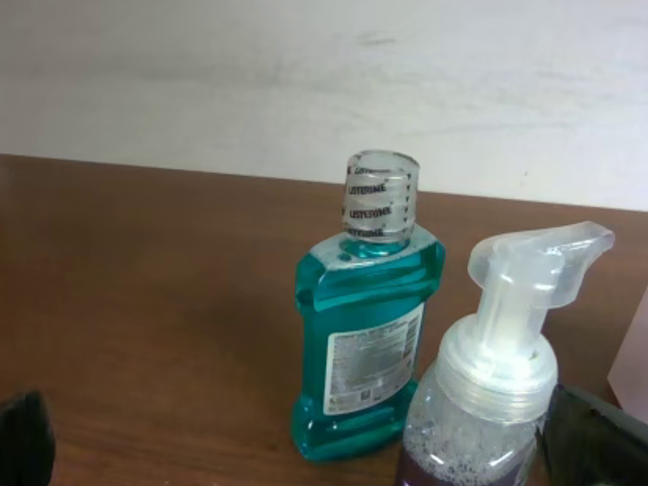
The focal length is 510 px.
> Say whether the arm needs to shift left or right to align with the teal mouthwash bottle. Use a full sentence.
Aligning the TCP with the teal mouthwash bottle requires a shift to the right.
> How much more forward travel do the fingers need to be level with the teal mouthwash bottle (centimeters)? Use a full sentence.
For the fingertips to be even with the teal mouthwash bottle, the arm must advance 12.5 cm.
